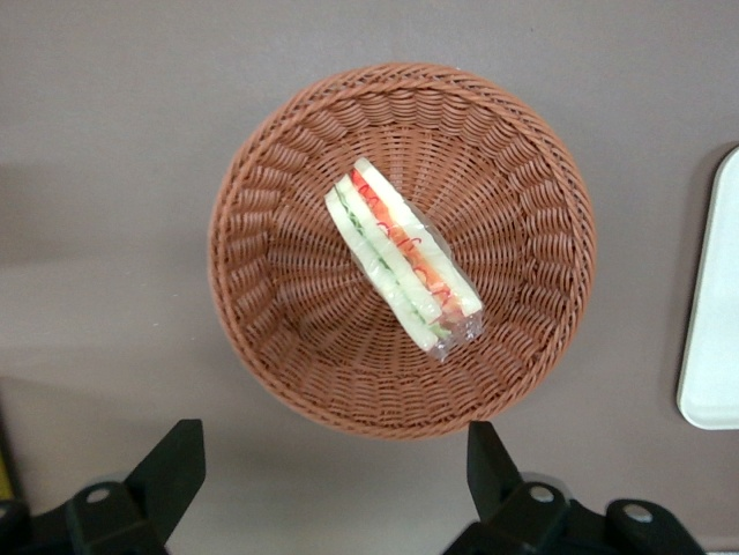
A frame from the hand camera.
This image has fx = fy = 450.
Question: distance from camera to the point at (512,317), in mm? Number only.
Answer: 389

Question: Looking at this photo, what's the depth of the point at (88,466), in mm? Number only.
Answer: 458

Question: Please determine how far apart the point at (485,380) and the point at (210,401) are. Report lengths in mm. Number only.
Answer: 262

